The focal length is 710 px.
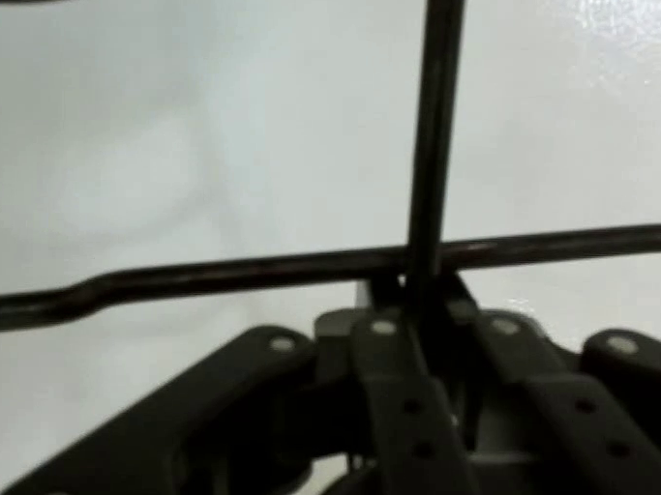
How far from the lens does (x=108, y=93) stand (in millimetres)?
397

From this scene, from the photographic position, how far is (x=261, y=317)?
0.419 m

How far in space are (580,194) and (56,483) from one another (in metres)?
0.352

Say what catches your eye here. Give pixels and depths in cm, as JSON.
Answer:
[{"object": "crossbar", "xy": [246, 273], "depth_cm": 14.3}]

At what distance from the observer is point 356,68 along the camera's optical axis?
38.2 centimetres

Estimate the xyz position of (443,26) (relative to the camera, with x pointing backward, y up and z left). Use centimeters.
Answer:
(-12.3, 3.8, -1.9)

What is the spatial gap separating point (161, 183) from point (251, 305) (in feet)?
0.293

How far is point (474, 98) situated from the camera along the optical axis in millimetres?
385

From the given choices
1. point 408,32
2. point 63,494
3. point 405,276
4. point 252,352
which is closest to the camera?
point 63,494

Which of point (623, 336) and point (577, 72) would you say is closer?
point (623, 336)

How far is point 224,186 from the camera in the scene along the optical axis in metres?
0.401

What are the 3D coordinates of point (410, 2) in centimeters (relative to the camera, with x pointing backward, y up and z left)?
(-37.5, 12.9, -4.2)

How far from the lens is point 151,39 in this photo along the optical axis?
0.389 m

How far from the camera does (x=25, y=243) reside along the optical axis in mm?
421

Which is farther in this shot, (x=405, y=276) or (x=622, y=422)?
(x=405, y=276)

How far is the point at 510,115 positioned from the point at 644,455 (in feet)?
1.032

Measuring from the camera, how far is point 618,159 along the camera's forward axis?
38.7 cm

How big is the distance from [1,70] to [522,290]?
32.8 cm
